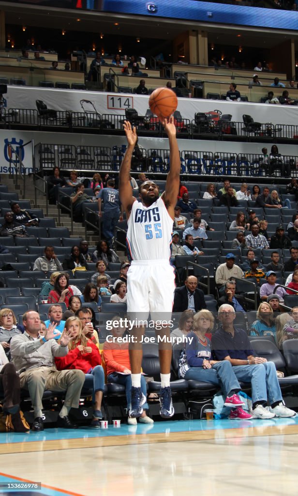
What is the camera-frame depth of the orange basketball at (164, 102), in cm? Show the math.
Edge pixels: (162, 87), (162, 120)
True size across the view ≈ 29.9 cm
Apparent size = 120 - 87 = 33 px
Focal length ≈ 680 px
Depth = focal length × true size / apparent size = 680 × 29.9 / 33 = 616.1 cm
